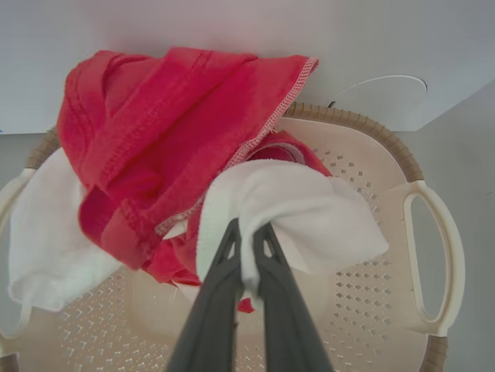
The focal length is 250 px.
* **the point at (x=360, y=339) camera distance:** 20.2 centimetres
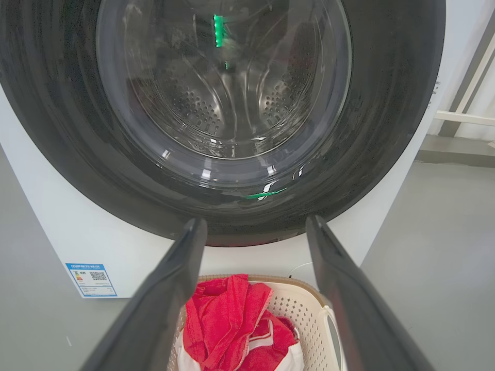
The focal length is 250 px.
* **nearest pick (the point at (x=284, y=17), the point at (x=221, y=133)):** the point at (x=284, y=17)
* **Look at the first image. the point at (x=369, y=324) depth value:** 20.4 centimetres
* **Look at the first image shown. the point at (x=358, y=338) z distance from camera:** 20.3 centimetres
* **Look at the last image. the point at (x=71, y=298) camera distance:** 52.2 centimetres
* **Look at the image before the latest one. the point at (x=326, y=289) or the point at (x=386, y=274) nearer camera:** the point at (x=386, y=274)
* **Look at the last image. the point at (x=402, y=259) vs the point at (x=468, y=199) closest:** the point at (x=402, y=259)
